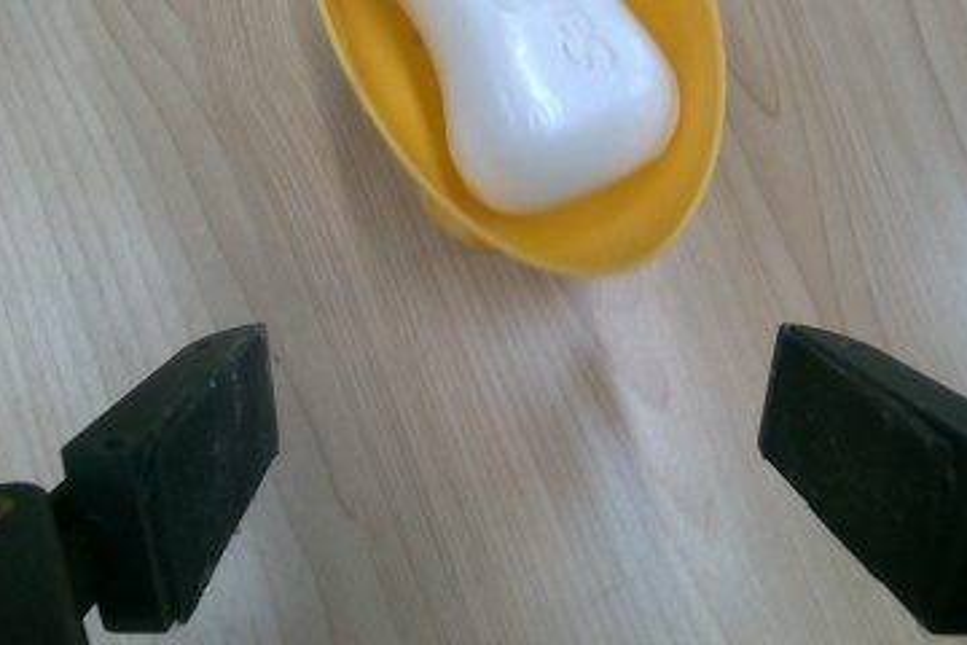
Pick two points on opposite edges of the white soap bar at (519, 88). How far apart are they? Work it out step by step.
Physical span ~ 4.3 cm
Edge pixels: (447, 113), (653, 44)
Span in pixels = sqrt((653 - 447)**2 + (113 - 44)**2) = 217 px
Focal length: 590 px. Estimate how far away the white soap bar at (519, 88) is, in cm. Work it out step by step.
Distance from the camera = focal length * physical span / span in pixels = 590 * 4.3 / 217 = 11.7 cm
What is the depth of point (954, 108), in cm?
17.2
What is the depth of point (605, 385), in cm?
16.7
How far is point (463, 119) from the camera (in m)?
0.12
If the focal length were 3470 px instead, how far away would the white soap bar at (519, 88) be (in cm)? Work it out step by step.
Distance from the camera = focal length * physical span / span in pixels = 3470 * 4.3 / 217 = 68.8 cm
